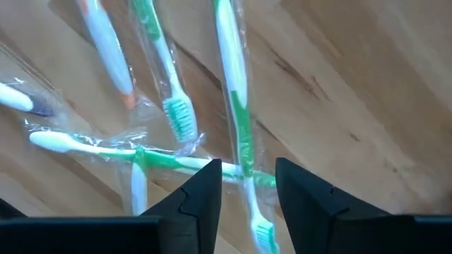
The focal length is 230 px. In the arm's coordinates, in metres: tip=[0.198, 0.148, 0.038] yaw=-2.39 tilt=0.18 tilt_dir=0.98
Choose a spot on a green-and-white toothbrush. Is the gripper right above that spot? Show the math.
Green-and-white toothbrush: pixel (233, 56)
Where the gripper would land: (258, 131)
Offset right in the picture ≈ -0.015 m
Offset up in the picture ≈ 0.045 m
Picture right, in the arm's axes = (cos(yaw), sin(yaw)) = (cos(-2.39), sin(-2.39)) = (-0.731, -0.683)
Picture up, in the arm's axes = (-sin(yaw), cos(yaw)) = (0.683, -0.731)
Move = offset right * picture right + offset up * picture up = -0.015 * (-0.731, -0.683) + 0.045 * (0.683, -0.731) = (0.042, -0.023) m
New position = tip + move = (0.198, 0.148) + (0.042, -0.023) = (0.240, 0.125) m
Distance to move = sqrt(0.042^2 + (-0.023)^2) = 0.048 m
Lined up (within 0.02 m)? 0.048 >= 0.02, so no
